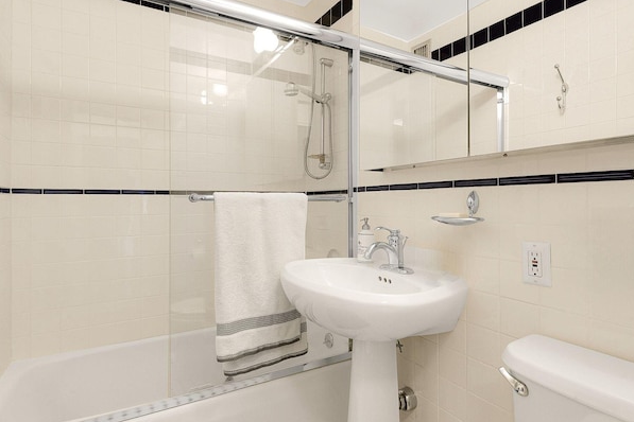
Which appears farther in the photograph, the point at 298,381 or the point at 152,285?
the point at 152,285

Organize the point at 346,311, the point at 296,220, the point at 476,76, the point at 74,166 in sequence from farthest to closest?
the point at 74,166, the point at 296,220, the point at 476,76, the point at 346,311

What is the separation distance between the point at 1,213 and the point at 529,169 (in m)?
1.96

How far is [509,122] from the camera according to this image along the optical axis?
38.8 inches

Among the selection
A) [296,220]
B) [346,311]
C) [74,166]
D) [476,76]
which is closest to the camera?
[346,311]

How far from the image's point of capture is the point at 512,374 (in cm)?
82

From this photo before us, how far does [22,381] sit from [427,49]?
210 cm

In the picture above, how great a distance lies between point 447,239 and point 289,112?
0.76m

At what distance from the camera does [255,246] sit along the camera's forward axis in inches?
50.7

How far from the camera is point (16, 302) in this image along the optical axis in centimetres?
163

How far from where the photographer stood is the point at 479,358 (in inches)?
43.8

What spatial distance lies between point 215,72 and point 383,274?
919 millimetres

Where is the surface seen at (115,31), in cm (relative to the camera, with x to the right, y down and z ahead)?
(-102, -91, 181)

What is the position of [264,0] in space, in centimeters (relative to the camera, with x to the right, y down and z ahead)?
(-32, -129, 219)

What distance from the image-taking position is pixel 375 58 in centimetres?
150

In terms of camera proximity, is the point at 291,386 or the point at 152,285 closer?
the point at 291,386

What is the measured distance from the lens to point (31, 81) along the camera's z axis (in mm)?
1648

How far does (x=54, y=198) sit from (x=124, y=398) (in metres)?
1.01

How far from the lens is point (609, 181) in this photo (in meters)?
0.81

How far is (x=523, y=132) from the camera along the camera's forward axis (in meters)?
0.94

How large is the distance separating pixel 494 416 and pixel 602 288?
1.66 feet

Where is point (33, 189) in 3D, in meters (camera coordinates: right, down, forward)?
(-1.31, -0.10, 1.67)

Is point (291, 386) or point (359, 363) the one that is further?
point (291, 386)
